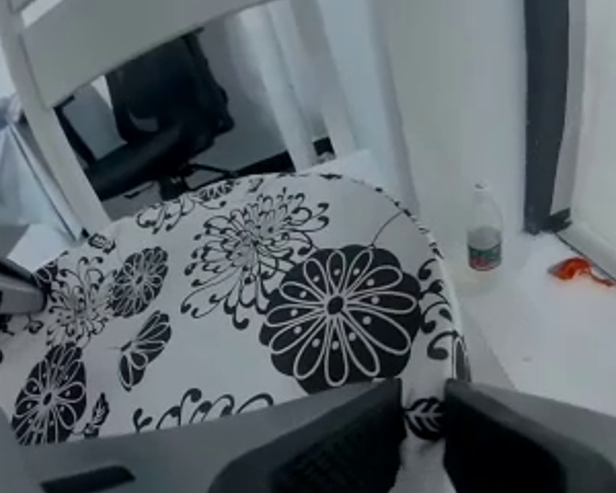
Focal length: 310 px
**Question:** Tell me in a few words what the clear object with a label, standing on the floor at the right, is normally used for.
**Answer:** Holding drinks

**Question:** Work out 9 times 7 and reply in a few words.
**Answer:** Sixty-three

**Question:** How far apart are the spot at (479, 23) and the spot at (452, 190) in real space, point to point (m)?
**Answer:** 0.292 m

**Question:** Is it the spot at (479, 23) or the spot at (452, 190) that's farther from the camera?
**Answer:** the spot at (452, 190)

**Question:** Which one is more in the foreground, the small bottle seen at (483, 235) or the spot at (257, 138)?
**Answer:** the small bottle seen at (483, 235)

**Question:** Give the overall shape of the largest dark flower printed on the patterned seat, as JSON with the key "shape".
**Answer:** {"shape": "round"}

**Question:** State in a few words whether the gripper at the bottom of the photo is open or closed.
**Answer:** Slightly open, nearly closed

